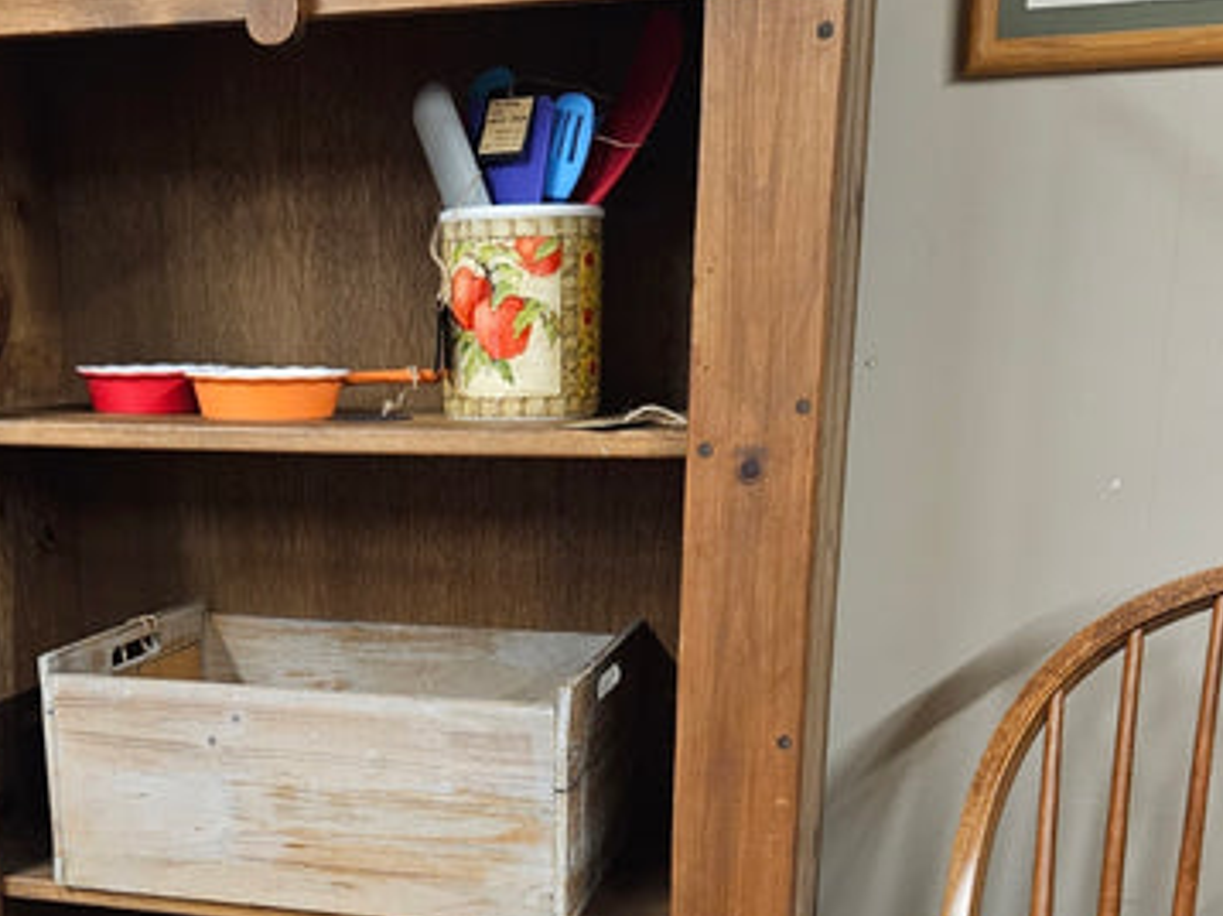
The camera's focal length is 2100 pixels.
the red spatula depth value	5 feet
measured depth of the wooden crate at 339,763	5 feet
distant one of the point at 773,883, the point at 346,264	The point at 346,264
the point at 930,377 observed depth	5 feet
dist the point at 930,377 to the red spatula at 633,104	1 foot
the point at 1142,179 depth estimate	5 feet
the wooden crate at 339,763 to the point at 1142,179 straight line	2 feet
